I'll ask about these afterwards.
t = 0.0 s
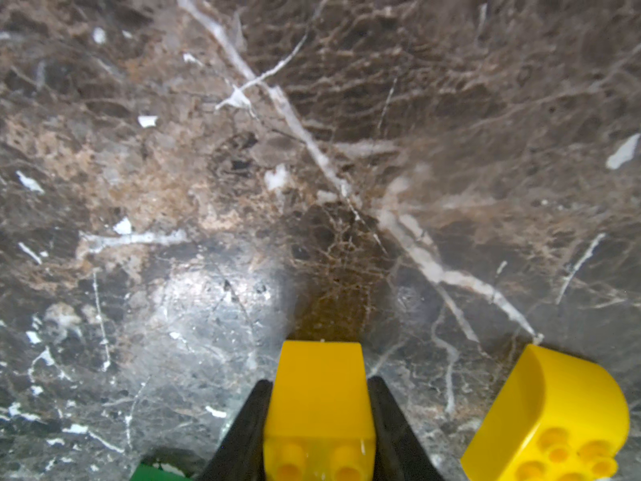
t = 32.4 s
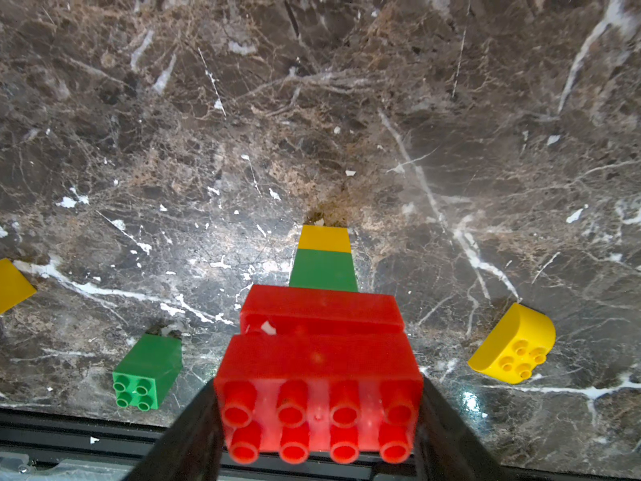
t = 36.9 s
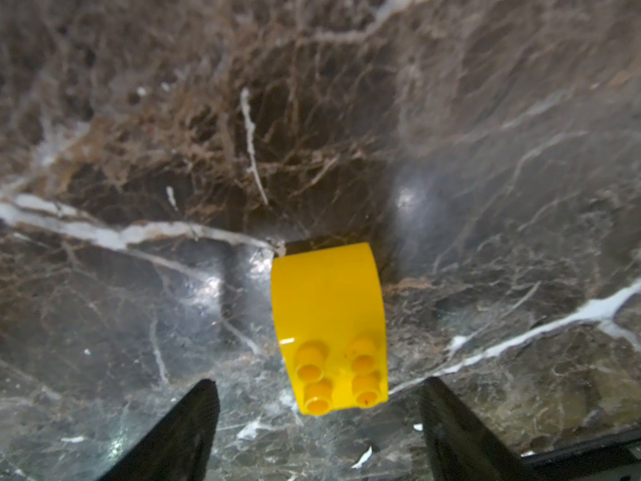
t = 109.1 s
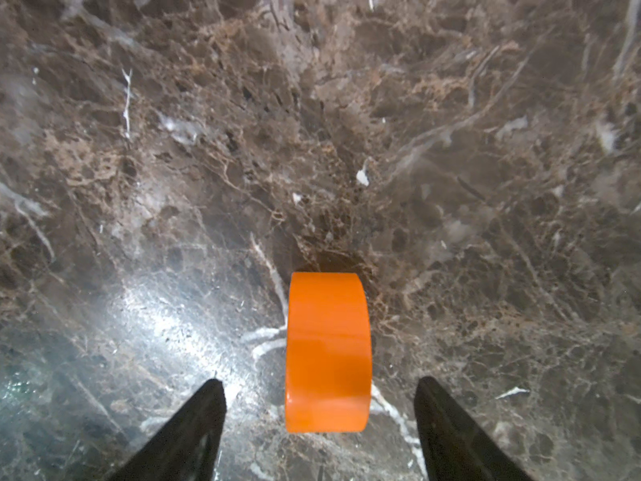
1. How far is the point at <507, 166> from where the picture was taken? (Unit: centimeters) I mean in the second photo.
17.2
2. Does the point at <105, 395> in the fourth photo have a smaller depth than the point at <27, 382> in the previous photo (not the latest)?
No.
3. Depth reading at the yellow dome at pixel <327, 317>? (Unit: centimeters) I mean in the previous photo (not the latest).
7.7
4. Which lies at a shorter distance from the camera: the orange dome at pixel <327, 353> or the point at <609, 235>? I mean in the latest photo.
orange dome at pixel <327, 353>
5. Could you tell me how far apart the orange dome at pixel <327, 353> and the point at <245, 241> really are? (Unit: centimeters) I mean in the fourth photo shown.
6.0
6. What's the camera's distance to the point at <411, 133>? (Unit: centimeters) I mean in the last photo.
12.1
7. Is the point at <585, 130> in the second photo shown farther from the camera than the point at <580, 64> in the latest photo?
Yes.
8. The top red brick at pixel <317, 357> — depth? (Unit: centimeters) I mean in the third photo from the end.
8.7
